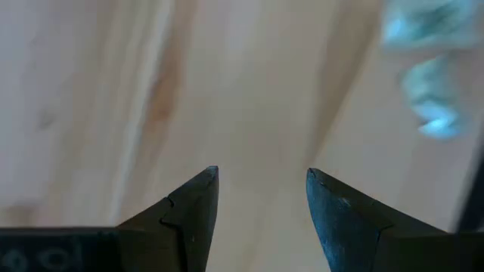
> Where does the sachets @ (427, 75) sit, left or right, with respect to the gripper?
Right
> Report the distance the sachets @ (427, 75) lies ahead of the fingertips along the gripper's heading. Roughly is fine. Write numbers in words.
Three inches
